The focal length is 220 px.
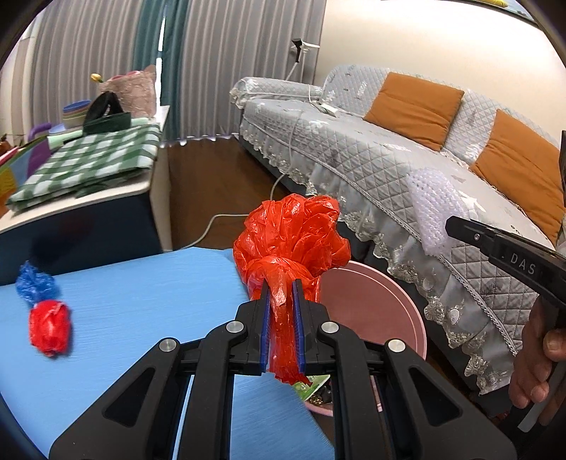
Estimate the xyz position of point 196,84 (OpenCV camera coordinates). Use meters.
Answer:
(-0.764, -1.301, 1.499)

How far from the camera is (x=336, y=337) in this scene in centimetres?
6.8

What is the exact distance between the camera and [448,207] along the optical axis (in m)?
0.16

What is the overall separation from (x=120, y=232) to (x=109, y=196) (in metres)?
0.05

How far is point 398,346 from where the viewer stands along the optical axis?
5.9cm

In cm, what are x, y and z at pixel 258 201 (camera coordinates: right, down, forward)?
(-11.3, -13.5, 100.5)

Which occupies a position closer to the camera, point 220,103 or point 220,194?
point 220,194

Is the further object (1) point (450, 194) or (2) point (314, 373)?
(1) point (450, 194)

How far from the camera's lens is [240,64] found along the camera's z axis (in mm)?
1546

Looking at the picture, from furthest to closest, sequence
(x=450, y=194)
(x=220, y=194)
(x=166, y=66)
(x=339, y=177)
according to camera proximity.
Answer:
(x=166, y=66), (x=220, y=194), (x=339, y=177), (x=450, y=194)

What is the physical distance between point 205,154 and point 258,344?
166.1 cm

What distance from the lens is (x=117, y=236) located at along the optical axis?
0.707 feet

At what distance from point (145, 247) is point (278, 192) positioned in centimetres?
88.2

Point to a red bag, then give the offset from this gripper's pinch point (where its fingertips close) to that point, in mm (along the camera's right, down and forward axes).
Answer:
[291, 237], offset (6, -30, 18)

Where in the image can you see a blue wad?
(35, 283)

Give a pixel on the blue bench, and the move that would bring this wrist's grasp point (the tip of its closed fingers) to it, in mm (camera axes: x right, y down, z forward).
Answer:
[148, 301], offset (-152, 45, 73)

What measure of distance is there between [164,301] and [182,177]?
3.669 ft

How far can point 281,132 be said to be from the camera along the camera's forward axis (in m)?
0.94

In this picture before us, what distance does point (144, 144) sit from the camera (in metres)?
0.25

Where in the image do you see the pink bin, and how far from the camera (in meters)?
[374,304], 0.348 meters

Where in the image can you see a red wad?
(49, 327)

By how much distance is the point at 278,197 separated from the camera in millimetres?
1049
